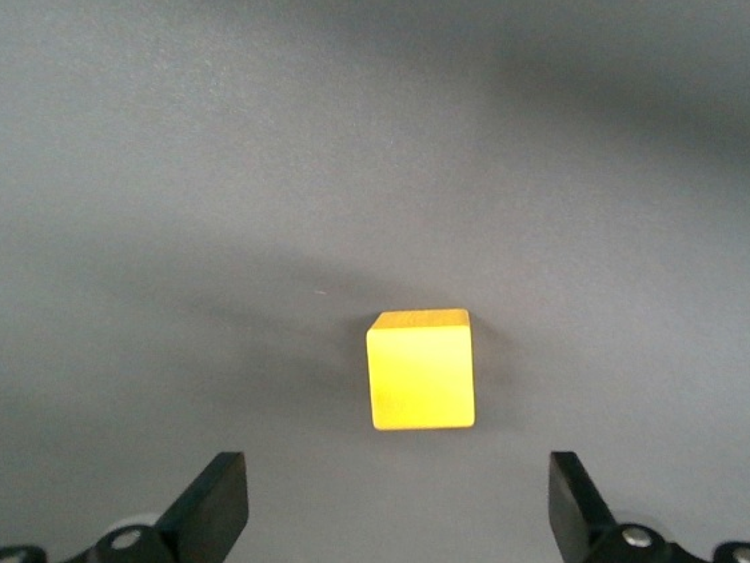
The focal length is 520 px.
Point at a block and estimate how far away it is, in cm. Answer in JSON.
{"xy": [421, 370], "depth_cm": 24.5}
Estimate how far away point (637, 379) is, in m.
0.293
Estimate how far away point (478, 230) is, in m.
0.288
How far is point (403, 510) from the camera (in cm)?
31.0
